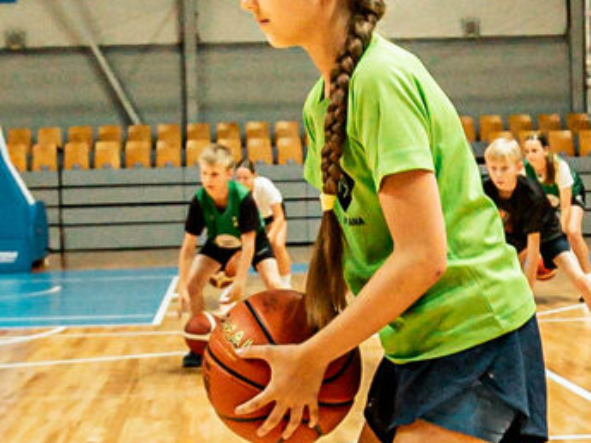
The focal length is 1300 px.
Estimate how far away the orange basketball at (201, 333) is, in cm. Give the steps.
Endpoints: (207, 311), (189, 351)
True span ≈ 23.2 cm
Span in pixels = √((207 - 189)² + (351 - 311)²) = 44 px
Depth = focal length · true span / span in pixels = 1300 · 23.2 / 44 = 685.5 cm
